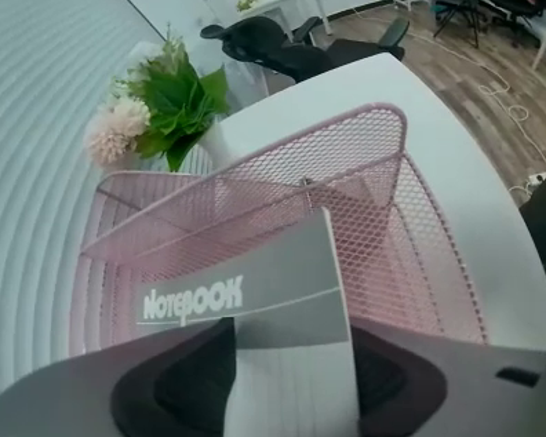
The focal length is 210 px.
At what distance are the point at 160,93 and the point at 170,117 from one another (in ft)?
0.16

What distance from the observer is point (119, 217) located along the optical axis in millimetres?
262

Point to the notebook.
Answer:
(284, 309)

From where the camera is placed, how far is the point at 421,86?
1.319 feet

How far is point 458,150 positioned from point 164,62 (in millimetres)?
540

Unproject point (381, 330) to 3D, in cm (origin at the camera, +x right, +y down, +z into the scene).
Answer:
(4.1, 4.3, 6.7)

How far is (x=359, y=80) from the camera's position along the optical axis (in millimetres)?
486

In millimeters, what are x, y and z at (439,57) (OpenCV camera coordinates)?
(1555, -1546, 1338)

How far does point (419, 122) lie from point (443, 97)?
1.49 metres

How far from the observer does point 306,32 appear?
40.26 inches

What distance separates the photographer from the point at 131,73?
0.759 feet

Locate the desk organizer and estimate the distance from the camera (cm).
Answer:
(395, 161), 13.6 cm

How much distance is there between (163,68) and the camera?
24.3 centimetres

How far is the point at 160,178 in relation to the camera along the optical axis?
24.6 centimetres

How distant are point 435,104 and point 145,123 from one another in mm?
571

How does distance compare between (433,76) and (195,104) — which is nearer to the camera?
(195,104)

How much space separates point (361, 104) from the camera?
1.485ft

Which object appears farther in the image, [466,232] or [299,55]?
[299,55]

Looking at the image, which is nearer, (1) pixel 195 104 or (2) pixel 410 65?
(1) pixel 195 104
